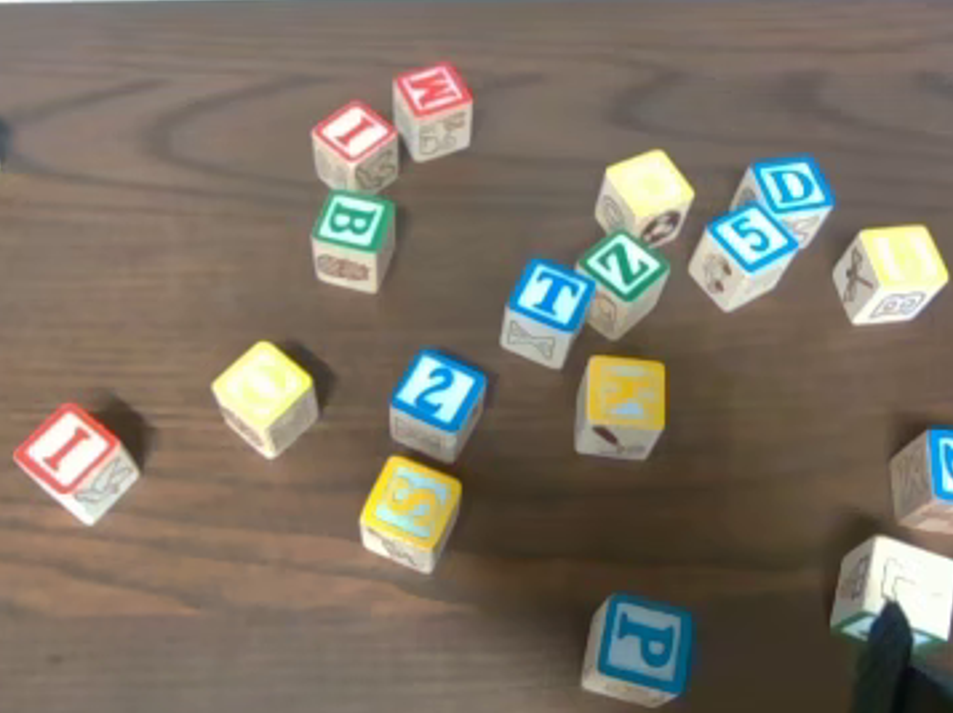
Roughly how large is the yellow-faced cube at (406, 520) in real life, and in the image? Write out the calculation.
True size ≈ 3.8 cm
Edge pixels: (390, 559), (429, 468)
Size in the image = √((429 − 390)² + (559 − 468)²) = 99 px
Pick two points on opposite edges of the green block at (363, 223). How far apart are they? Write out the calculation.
True size ≈ 3.1 cm
Edge pixels: (322, 211), (388, 230)
Size in the image = √((388 − 322)² + (230 − 211)²) = 69 px
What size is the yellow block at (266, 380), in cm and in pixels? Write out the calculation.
True size ≈ 3.1 cm
Edge pixels: (233, 412), (289, 359)
Size in the image = √((289 − 233)² + (412 − 359)²) = 77 px
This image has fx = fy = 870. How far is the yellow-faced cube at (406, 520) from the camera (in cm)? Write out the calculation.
Depth = focal length × true size ÷ size in the image = 870 × 3.8 ÷ 99 = 33.4 cm
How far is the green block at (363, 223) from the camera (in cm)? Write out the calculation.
Depth = focal length × true size ÷ size in the image = 870 × 3.1 ÷ 69 = 39.1 cm
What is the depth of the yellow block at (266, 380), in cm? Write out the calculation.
Depth = focal length × true size ÷ size in the image = 870 × 3.1 ÷ 77 = 35.0 cm
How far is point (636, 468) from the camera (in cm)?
36.1
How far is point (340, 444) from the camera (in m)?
0.365
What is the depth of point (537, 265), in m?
0.368
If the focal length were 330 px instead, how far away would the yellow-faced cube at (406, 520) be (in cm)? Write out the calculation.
Depth = focal length × true size ÷ size in the image = 330 × 3.8 ÷ 99 = 12.7 cm
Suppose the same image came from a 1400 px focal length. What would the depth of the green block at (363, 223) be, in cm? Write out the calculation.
Depth = focal length × true size ÷ size in the image = 1400 × 3.1 ÷ 69 = 62.9 cm
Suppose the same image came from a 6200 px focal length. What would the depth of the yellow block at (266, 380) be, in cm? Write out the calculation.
Depth = focal length × true size ÷ size in the image = 6200 × 3.1 ÷ 77 = 249.6 cm
